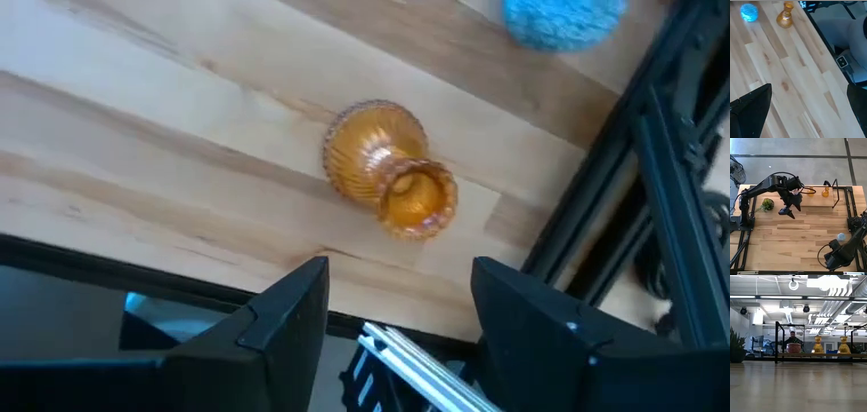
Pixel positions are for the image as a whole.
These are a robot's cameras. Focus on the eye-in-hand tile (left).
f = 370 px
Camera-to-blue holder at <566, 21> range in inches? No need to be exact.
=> The distance between the lens and the blue holder at <566, 21> is 8 in.
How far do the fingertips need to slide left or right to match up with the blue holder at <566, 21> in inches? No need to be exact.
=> The off-center distance of the blue holder at <566, 21> from the gripper centerline is 4 in right.
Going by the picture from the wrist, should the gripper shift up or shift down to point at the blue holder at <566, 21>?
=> In this camera frame, the fingers aim at the blue holder at <566, 21> once they move up.
